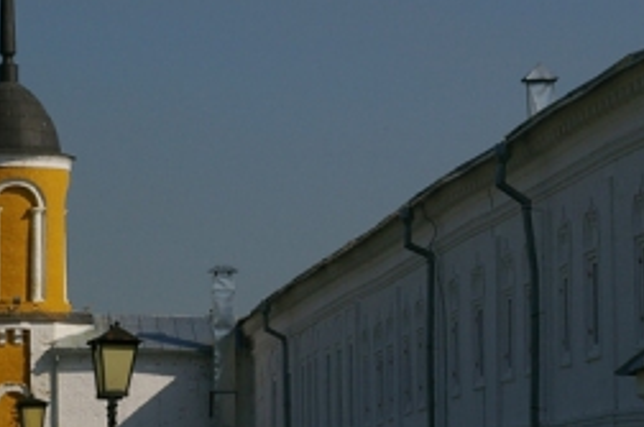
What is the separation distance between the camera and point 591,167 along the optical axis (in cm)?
3344

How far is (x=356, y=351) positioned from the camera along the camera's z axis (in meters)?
51.2

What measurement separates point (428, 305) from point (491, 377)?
15.2 ft

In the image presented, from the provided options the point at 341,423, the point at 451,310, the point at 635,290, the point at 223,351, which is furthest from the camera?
the point at 223,351

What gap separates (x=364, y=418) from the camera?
1966 inches

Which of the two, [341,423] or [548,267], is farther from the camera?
[341,423]

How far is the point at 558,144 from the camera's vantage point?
34.7 metres

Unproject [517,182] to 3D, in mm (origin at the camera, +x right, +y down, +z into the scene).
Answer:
(2605, -410, 37138)

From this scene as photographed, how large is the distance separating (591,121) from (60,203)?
4129cm

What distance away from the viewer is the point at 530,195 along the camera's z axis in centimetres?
3656

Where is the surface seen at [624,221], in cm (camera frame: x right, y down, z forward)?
(350, 9, 3213)

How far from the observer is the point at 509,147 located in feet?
120

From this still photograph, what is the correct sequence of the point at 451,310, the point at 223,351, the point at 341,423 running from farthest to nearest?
the point at 223,351 → the point at 341,423 → the point at 451,310

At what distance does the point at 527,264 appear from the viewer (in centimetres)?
3674

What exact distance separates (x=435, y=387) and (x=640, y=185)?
12.0 meters

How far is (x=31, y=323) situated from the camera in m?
70.5

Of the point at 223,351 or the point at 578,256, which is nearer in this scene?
the point at 578,256

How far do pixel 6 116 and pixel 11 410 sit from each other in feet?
25.8

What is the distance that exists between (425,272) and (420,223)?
1.12 metres

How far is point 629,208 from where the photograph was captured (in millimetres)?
31913

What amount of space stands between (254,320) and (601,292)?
32949mm

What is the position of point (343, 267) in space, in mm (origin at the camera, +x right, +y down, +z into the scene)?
(400, 989, 51432)
